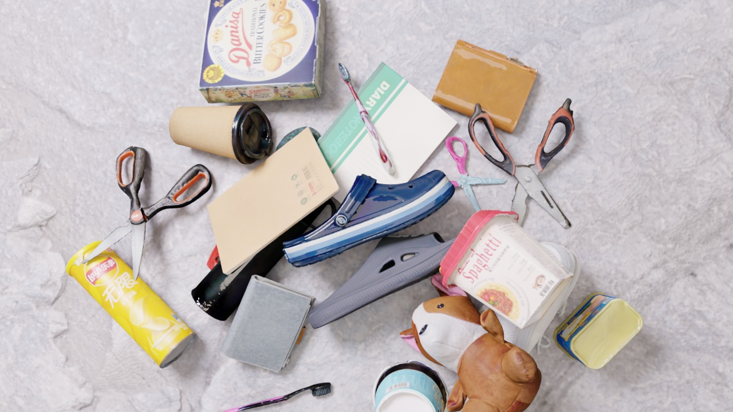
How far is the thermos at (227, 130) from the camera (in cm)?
80.5
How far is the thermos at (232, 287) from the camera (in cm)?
78.8
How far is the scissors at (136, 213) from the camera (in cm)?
81.0
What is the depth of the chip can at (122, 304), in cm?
80.3
